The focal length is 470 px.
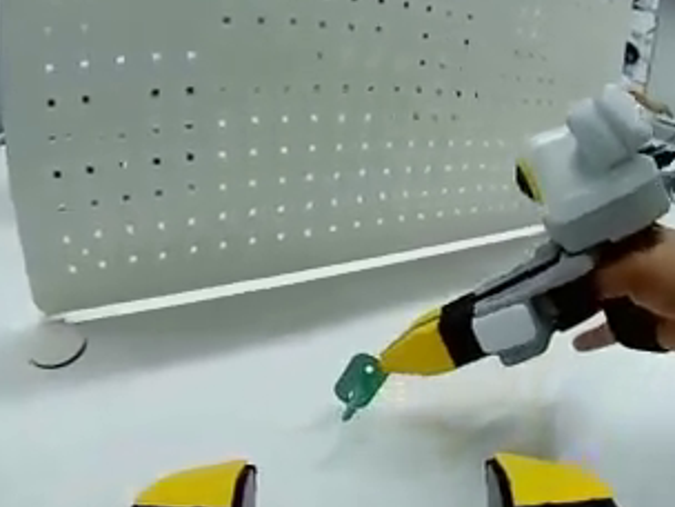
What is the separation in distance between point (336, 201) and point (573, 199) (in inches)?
9.70

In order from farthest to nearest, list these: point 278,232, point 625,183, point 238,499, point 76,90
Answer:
point 278,232 → point 76,90 → point 625,183 → point 238,499

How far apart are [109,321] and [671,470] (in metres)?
0.440

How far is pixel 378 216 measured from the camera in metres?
0.450

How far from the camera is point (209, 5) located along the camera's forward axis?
11.51 inches

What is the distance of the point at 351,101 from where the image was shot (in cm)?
38.2

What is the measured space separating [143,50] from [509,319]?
28.8 centimetres

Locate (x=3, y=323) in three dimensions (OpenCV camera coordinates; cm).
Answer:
(-29.0, 6.1, 32.8)

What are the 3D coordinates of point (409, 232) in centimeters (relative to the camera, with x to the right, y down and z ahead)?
(7.4, -2.2, 48.0)

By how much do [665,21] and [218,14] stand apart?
584.4 cm

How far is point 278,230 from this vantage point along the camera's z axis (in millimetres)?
405

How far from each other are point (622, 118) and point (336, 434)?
0.784ft

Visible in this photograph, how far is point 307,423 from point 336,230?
0.655ft

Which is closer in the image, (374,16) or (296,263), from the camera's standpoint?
(374,16)

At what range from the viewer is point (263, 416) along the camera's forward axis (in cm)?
28.4

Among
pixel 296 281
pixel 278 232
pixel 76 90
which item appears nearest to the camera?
pixel 76 90

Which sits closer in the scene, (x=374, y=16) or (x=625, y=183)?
(x=625, y=183)

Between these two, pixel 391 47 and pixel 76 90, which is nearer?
pixel 76 90

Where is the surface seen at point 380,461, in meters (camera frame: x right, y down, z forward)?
(0.024, 0.123, 0.258)

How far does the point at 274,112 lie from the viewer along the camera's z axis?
1.161 ft

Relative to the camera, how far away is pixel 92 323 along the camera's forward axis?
0.348 meters

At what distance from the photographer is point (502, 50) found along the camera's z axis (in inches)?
16.99

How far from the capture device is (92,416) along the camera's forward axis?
26.2cm
